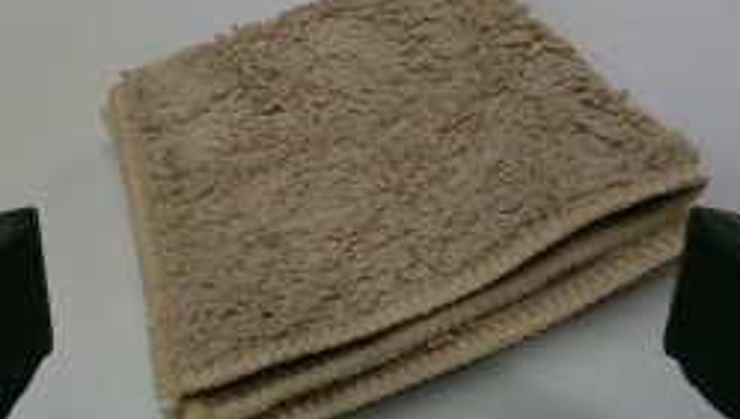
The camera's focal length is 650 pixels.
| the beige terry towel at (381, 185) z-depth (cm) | 15.9 |
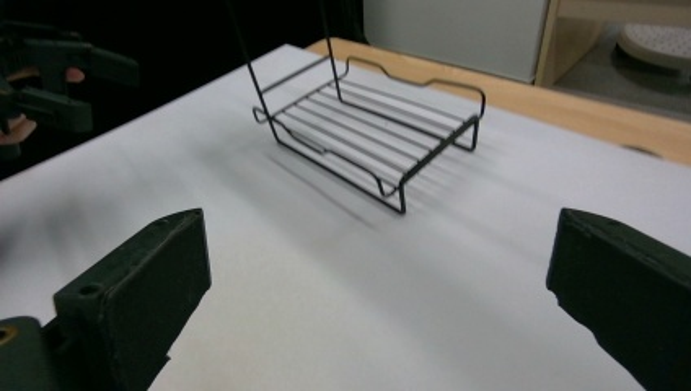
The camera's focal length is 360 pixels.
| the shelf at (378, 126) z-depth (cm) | 41.1 |
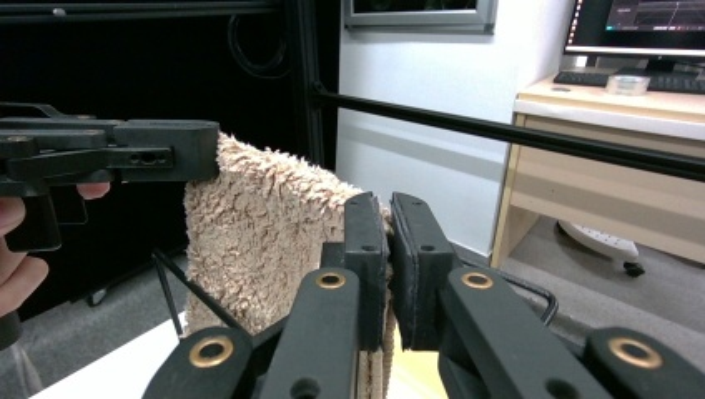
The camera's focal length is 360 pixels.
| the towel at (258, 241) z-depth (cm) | 16.9 |
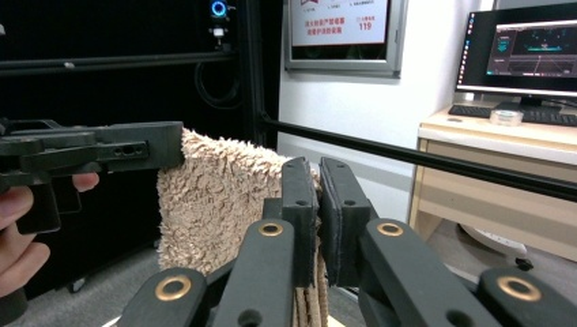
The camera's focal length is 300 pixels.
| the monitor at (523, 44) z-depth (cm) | 123.7 |
